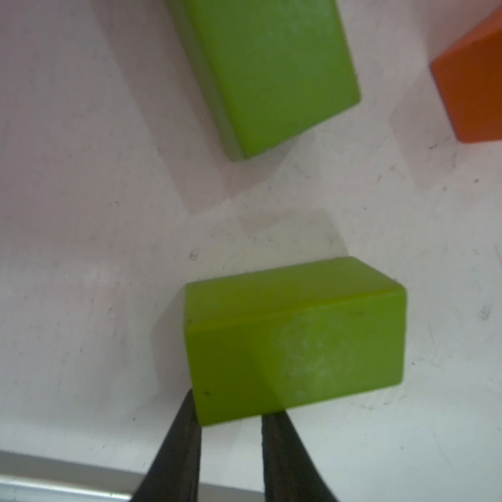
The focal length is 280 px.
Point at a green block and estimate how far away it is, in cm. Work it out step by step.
Position in the image: (295, 335)
Edge pixels: (188, 355), (405, 319)
Apparent size = sqrt((405 - 188)^2 + (355 - 319)^2) = 220 px
Physical size ≈ 6.0 cm
Depth = focal length * physical size / apparent size = 280 * 6.0 / 220 = 7.6 cm
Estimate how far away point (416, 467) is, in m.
0.13
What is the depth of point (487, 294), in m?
0.11
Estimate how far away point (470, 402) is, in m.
0.13
